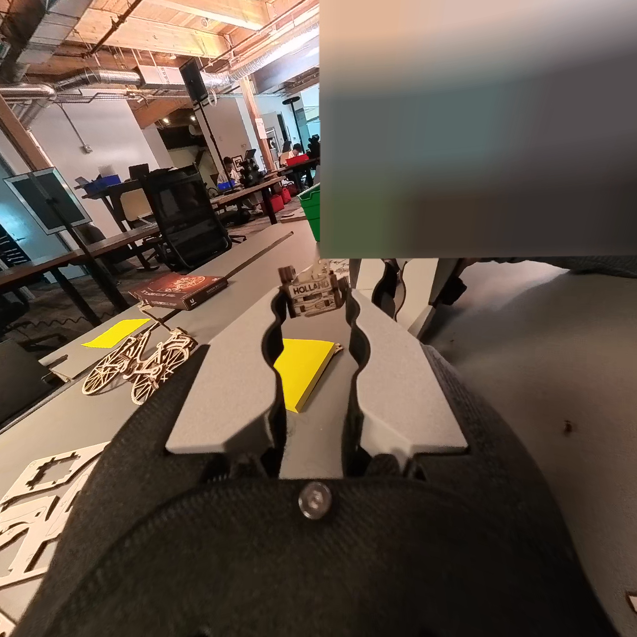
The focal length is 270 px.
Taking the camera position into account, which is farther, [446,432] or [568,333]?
[568,333]

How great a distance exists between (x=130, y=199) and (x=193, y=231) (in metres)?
0.679

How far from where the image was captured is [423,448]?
0.208ft

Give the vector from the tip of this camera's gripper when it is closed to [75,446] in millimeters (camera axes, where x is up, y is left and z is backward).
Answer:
(-133, 223, -93)

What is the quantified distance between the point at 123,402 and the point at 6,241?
697.1 cm

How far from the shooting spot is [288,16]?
4948 mm

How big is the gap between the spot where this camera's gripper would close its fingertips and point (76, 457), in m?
0.263

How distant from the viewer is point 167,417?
0.069 metres

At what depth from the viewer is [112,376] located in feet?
1.008

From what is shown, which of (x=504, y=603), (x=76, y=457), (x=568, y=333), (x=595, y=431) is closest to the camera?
(x=504, y=603)

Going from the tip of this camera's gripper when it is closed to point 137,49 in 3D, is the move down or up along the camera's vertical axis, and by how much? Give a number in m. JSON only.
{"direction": "up", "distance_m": 4.771}

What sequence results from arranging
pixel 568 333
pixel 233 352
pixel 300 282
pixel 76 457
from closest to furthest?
1. pixel 233 352
2. pixel 300 282
3. pixel 568 333
4. pixel 76 457

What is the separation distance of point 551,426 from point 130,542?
20.2 centimetres

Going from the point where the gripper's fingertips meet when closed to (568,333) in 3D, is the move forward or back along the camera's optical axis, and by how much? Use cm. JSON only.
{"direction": "forward", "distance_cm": 5.8}

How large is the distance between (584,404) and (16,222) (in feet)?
23.957

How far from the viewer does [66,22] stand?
279.3 cm

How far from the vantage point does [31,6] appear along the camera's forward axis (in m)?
2.628

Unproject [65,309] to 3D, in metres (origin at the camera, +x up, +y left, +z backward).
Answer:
(0.123, 3.299, -3.481)

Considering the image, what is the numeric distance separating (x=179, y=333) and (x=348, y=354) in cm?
19.5

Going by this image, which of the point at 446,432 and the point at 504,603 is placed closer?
the point at 504,603

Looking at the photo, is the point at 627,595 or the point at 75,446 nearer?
the point at 627,595

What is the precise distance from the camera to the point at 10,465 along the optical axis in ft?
0.805

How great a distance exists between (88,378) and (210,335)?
0.153 meters

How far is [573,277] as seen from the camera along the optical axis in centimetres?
26.4

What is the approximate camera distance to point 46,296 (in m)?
4.467

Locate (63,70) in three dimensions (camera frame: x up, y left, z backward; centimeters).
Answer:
(375.7, 386.7, -404.8)

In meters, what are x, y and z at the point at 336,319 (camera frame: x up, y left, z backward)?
(-0.001, -0.021, -0.311)
